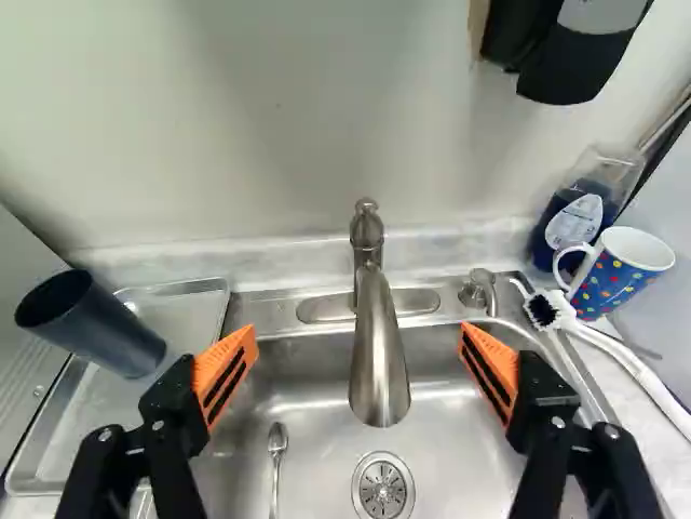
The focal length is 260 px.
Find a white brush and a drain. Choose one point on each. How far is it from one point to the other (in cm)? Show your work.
White brush: at (620, 358), depth ≈ 37.5 cm
Drain: at (384, 488), depth ≈ 46.7 cm
Difference across the image ≈ 43.2 cm
Depth difference = 46.7 − 37.5 = 9.2 cm
Total distance = √(difference across the image² + depth difference²) = √(43.2² + 9.2²) = 44.2 cm
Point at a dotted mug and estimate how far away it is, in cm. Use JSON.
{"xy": [615, 275], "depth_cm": 35.1}
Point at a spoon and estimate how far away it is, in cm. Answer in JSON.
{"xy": [276, 441], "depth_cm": 50.1}
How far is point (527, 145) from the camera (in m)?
0.384
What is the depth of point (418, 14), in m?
0.273
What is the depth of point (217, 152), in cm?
36.3
